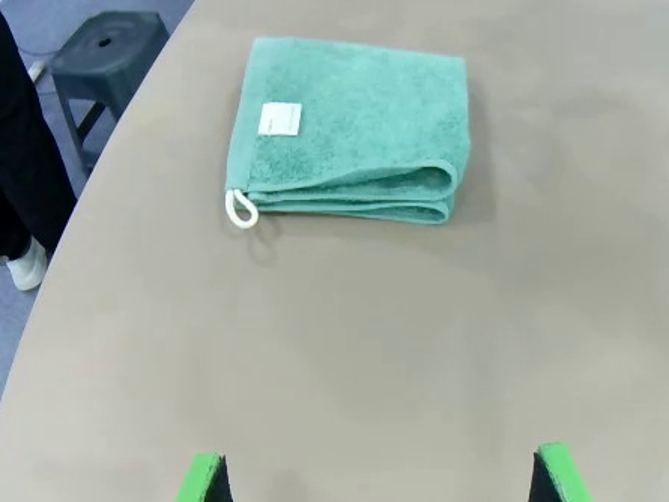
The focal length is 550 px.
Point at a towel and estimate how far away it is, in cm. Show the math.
Location: (349, 130)
Endpoints: (233, 133), (468, 133)
Span in the image = 468 − 233 = 235 px
True span ≈ 18.3 cm
Depth = focal length × true span ÷ span in the image = 550 × 18.3 ÷ 235 = 42.8 cm
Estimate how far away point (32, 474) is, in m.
0.308
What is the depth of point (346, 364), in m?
0.352
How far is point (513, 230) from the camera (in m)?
0.400
